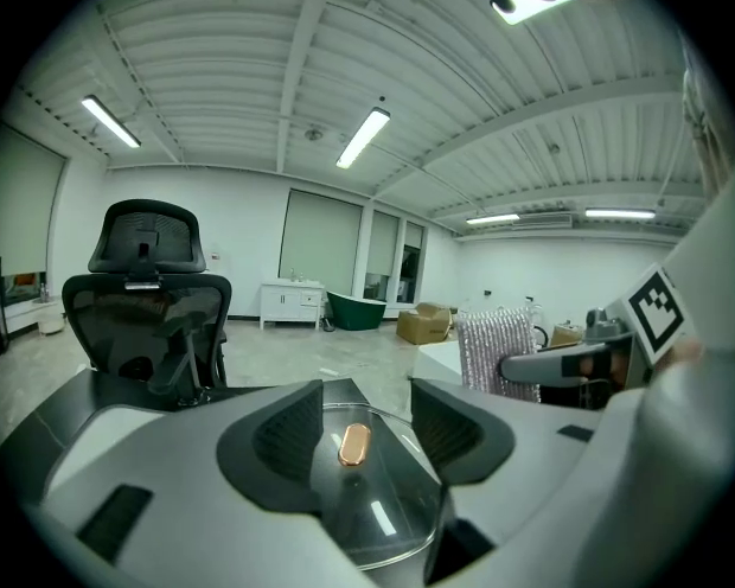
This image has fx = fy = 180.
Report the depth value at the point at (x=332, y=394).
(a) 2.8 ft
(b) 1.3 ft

(b) 1.3 ft

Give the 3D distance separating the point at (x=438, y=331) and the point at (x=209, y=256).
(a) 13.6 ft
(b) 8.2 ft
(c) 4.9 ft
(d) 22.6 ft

(a) 13.6 ft

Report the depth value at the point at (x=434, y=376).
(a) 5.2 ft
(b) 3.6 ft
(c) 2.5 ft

(b) 3.6 ft

